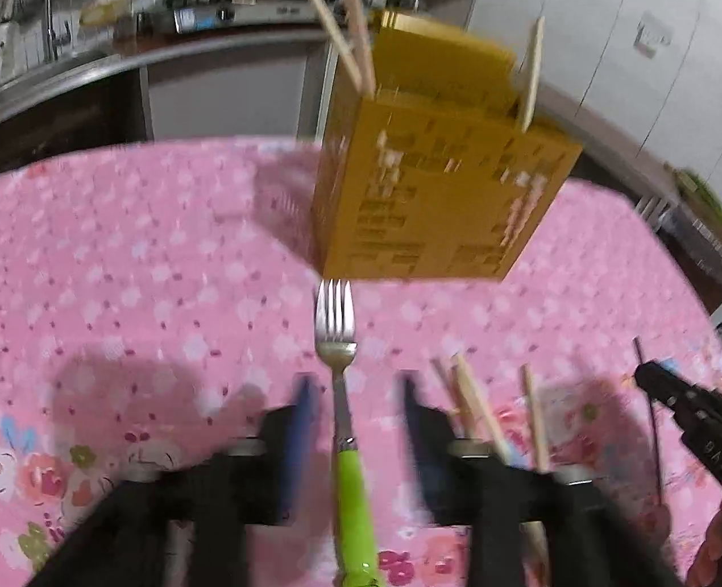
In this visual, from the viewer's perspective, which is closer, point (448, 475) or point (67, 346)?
point (448, 475)

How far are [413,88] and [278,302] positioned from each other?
169 millimetres

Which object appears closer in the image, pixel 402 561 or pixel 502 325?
pixel 402 561

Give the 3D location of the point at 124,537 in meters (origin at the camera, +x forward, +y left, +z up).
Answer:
(0.042, 0.044, -0.045)

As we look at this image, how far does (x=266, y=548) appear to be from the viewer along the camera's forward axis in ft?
0.410

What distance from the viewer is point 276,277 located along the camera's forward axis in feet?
0.740

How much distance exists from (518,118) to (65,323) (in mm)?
350

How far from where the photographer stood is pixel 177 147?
30.2 cm

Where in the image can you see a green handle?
[355, 512]

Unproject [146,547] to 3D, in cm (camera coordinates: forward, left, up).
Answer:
(4.2, 3.9, -4.6)

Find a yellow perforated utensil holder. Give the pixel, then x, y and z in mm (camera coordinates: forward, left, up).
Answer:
[435, 173], at (182, -41, 66)

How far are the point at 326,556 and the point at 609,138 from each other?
121.5 centimetres

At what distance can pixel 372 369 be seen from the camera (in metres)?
0.198

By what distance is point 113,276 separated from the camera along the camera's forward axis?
196 mm

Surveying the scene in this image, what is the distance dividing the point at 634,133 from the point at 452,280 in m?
1.495

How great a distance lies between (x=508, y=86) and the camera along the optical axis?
0.702 feet

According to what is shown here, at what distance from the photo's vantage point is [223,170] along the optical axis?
287mm

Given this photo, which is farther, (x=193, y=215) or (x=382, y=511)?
(x=193, y=215)

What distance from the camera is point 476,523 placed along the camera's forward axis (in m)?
0.053
